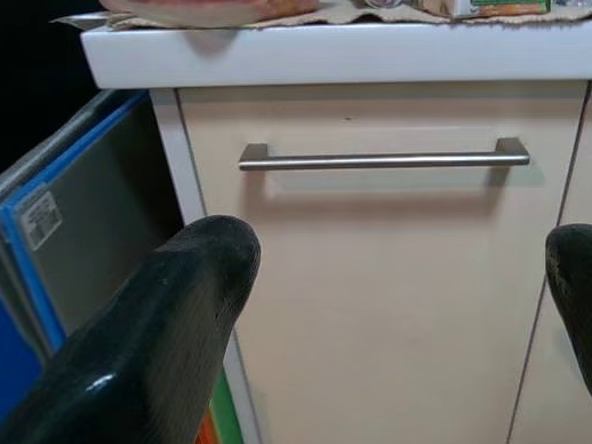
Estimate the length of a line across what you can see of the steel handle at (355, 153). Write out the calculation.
Physical size ~ 20.1 cm
Endpoints: (240, 156), (527, 151)
Size in pixels = sqrt((527 - 240)**2 + (156 - 151)**2) = 287 px
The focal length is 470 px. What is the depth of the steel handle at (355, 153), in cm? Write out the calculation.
Depth = focal length * physical size / size in pixels = 470 * 20.1 / 287 = 32.9 cm
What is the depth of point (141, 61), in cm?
30.0
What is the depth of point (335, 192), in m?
0.364
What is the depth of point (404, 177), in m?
0.354
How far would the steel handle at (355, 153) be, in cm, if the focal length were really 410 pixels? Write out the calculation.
Depth = focal length * physical size / size in pixels = 410 * 20.1 / 287 = 28.7 cm
